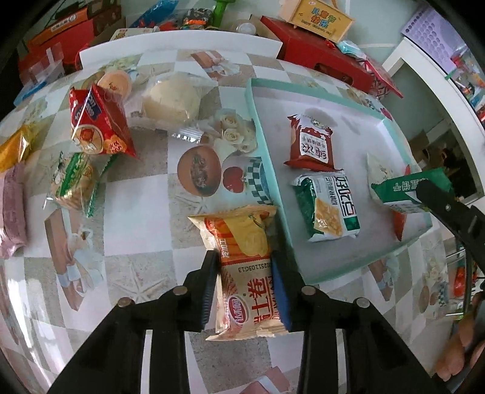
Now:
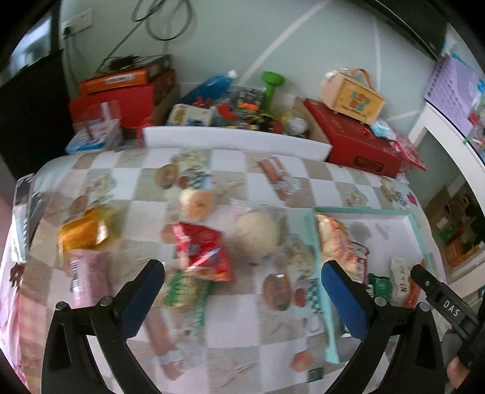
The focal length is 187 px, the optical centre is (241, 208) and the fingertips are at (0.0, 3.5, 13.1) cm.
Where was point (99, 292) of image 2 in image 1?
[12, 204]
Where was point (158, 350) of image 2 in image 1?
[58, 267]
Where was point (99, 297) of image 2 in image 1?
[11, 208]
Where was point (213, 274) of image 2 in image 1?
[102, 139]
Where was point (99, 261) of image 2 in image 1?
[15, 172]
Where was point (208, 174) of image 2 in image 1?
[134, 69]
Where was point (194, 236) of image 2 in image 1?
[82, 99]
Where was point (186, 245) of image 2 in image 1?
[75, 111]
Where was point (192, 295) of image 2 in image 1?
[84, 176]
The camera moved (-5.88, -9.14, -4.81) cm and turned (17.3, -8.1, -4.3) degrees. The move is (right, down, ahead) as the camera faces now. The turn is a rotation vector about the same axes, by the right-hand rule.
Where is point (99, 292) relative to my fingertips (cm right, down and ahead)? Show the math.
Same point in image 1: (12, 204)
Lens distortion: too large to triangulate
Depth by eye ≈ 14.8 cm
Right of the camera ≈ -15.9 cm
Down from the camera ≈ 9.4 cm
From the fingertips = (right, down, depth) - fingertips = (-15.9, 9.4, 14.8) - (0.0, 3.5, 13.1) = (-15.9, 5.9, 1.7) cm
Would the fingertips close on that exact spot? no
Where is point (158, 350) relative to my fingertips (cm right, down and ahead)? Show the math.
Same point in image 1: (58, 267)
Lens distortion: too large to triangulate
Depth by eye ≈ 15.1 cm
Right of the camera ≈ -9.5 cm
Down from the camera ≈ 16.2 cm
From the fingertips = (right, down, depth) - fingertips = (-9.5, 16.2, 15.1) - (0.0, 3.5, 13.1) = (-9.5, 12.7, 2.0) cm
Would the fingertips close on that exact spot? no
